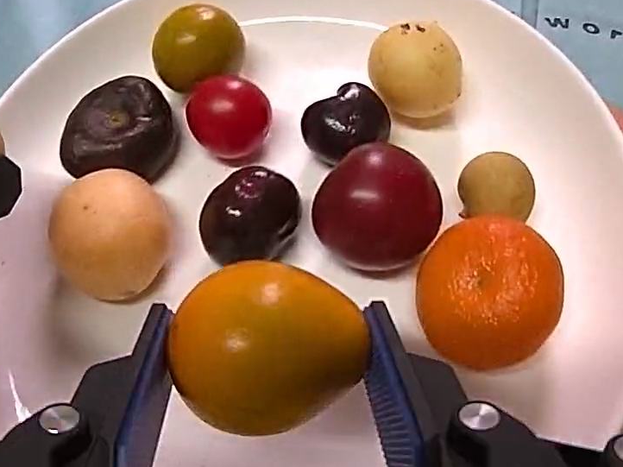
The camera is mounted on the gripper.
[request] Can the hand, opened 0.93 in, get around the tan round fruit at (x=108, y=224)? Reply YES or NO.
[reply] NO
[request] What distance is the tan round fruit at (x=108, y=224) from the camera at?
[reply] Somewhere near 0.167 m.
